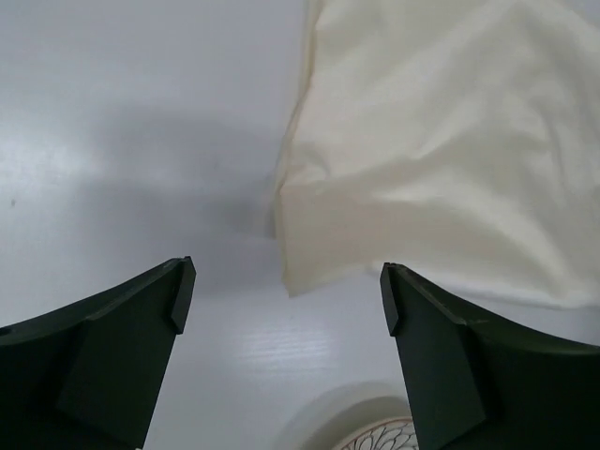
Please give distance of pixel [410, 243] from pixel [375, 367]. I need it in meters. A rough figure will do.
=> 0.14
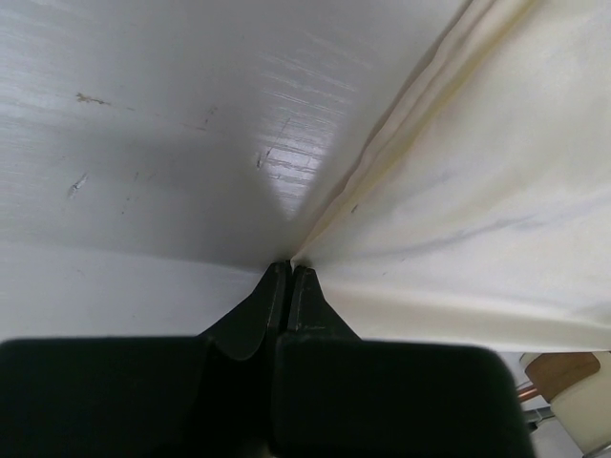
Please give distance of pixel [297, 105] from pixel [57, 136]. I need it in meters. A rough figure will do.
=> 0.06
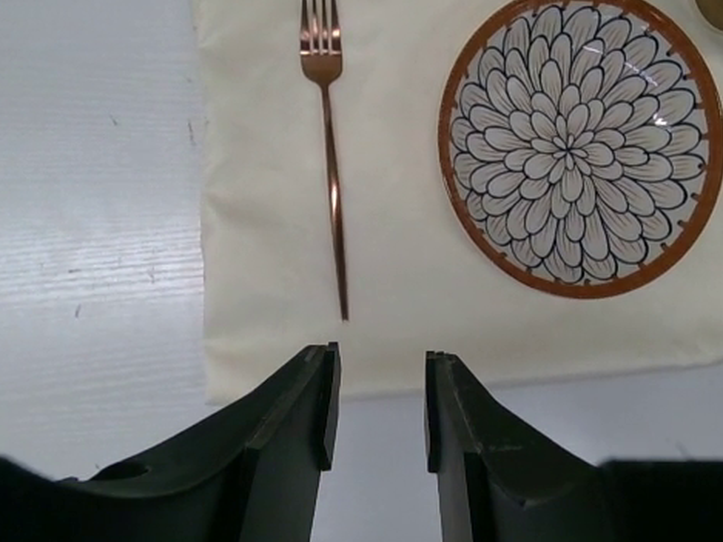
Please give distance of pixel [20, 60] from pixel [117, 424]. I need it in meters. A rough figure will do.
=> 0.23
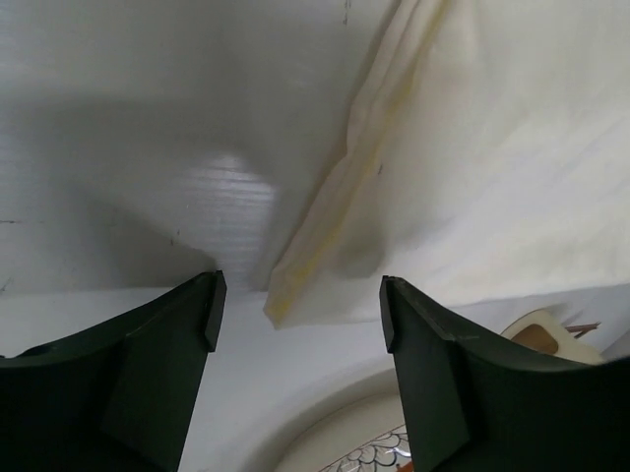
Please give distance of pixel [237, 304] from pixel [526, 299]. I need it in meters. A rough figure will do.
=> 0.25
